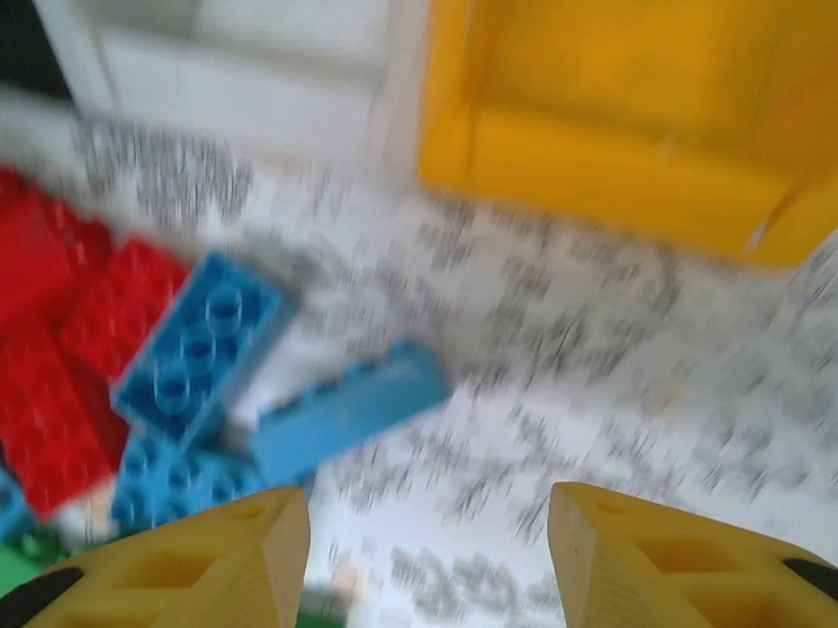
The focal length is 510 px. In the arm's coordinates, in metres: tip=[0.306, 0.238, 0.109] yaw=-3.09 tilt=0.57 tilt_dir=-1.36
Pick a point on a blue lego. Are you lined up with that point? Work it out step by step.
Blue lego: at (166, 484)
Going straight down, the gripper lands at: (452, 443)
Error right in the picture ~ -0.096 m
Error up in the picture ~ -0.011 m
Picture right, in the arm's axes = (cos(yaw), sin(yaw)) = (cos(-3.09), sin(-3.09)) = (-0.999, -0.052)
Picture up, in the arm's axes = (-sin(yaw), cos(yaw)) = (0.052, -0.999)
Move = error right * picture right + error up * picture up = -0.096 * (-0.999, -0.052) + (-0.011) * (0.052, -0.999) = (0.095, 0.016) m
Target = tip + move = (0.306, 0.238) + (0.095, 0.016) = (0.401, 0.254) m
Distance to move = sqrt(0.095**2 + 0.016**2) = 0.096 m
Lined up (within 0.02 m)? 0.096 >= 0.02, so no
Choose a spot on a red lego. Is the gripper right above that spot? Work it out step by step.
Red lego: at (106, 330)
Going straight down, the gripper lands at: (452, 443)
Error right in the picture ~ -0.120 m
Error up in the picture ~ 0.042 m
Picture right, in the arm's axes = (cos(yaw), sin(yaw)) = (cos(-3.09), sin(-3.09)) = (-0.999, -0.052)
Picture up, in the arm's axes = (-sin(yaw), cos(yaw)) = (0.052, -0.999)
Move = error right * picture right + error up * picture up = -0.120 * (-0.999, -0.052) + 0.042 * (0.052, -0.999) = (0.122, -0.036) m
Target = tip + move = (0.306, 0.238) + (0.122, -0.036) = (0.428, 0.202) m
Distance to move = sqrt(0.122**2 + (-0.036)**2) = 0.127 m
Lined up (within 0.02 m)? 0.127 >= 0.02, so no
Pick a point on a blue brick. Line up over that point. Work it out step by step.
Blue brick: at (225, 319)
Going straight down, the gripper lands at: (452, 443)
Error right in the picture ~ -0.075 m
Error up in the picture ~ 0.044 m
Picture right, in the arm's axes = (cos(yaw), sin(yaw)) = (cos(-3.09), sin(-3.09)) = (-0.999, -0.052)
Picture up, in the arm's axes = (-sin(yaw), cos(yaw)) = (0.052, -0.999)
Move = error right * picture right + error up * picture up = -0.075 * (-0.999, -0.052) + 0.044 * (0.052, -0.999) = (0.077, -0.040) m
Target = tip + move = (0.306, 0.238) + (0.077, -0.040) = (0.383, 0.198) m
Distance to move = sqrt(0.077**2 + (-0.040)**2) = 0.087 m
Lined up before the move (within 0.02 m)? 0.087 >= 0.02, so no
